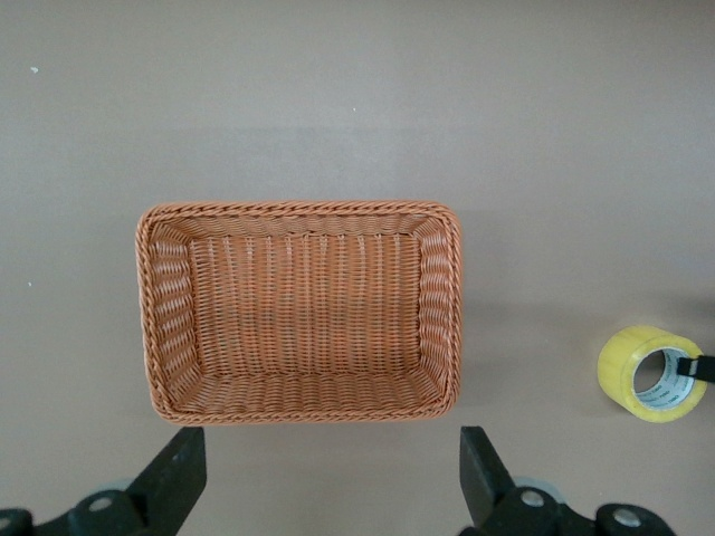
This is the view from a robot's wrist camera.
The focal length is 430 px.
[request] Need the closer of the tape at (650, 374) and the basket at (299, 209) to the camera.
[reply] the basket
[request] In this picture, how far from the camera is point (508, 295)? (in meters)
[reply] 0.540m
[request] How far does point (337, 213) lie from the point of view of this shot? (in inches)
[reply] 17.6in
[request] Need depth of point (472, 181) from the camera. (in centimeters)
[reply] 51.5cm
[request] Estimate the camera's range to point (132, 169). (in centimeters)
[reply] 49.3cm
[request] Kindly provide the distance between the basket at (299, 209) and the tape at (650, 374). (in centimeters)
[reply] 49.7cm
